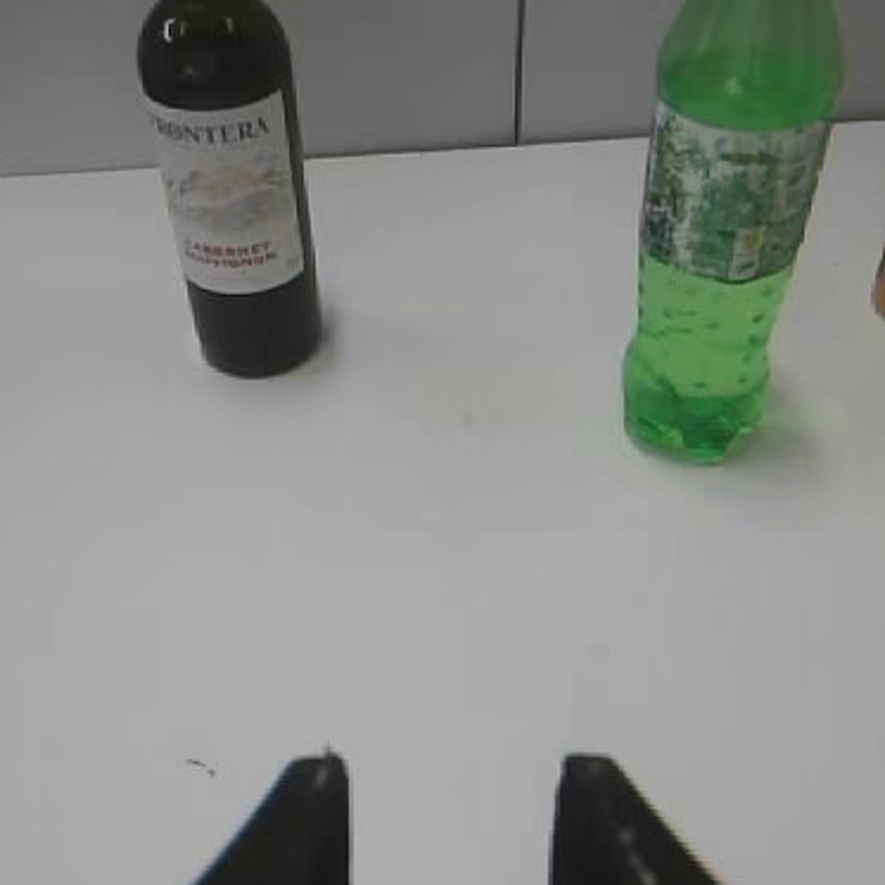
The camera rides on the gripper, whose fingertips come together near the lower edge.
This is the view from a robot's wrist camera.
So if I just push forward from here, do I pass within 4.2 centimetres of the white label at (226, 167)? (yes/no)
no
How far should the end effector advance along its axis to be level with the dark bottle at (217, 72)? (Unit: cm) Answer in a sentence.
In the pointing direction, the distance still to close between the jaws and the dark bottle at (217, 72) is 38.7 centimetres.
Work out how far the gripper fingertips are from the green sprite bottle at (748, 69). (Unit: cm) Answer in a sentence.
The distance from the fingertips to the green sprite bottle at (748, 69) is 33.3 centimetres.
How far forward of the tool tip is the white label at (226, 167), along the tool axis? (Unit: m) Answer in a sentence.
Looking down the gripper's axis, the fingertips are behind the white label at (226, 167) by 0.398 metres.
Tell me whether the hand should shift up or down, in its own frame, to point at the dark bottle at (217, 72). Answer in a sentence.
To aim directly at the dark bottle at (217, 72), the end effector must shift, in its own frame, up.
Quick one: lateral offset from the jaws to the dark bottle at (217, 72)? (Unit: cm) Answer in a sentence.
With respect to the gripper tips, the lateral displacement of the dark bottle at (217, 72) is 8.6 centimetres left.
